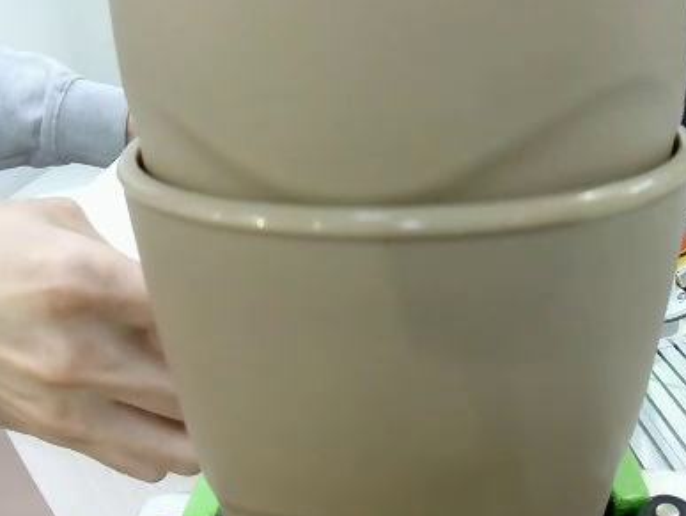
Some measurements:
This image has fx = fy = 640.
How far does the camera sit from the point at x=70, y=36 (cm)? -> 308.0
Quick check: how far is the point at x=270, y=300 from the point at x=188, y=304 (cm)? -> 1.3
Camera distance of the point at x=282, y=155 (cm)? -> 6.0
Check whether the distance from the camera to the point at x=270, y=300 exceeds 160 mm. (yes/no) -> No.
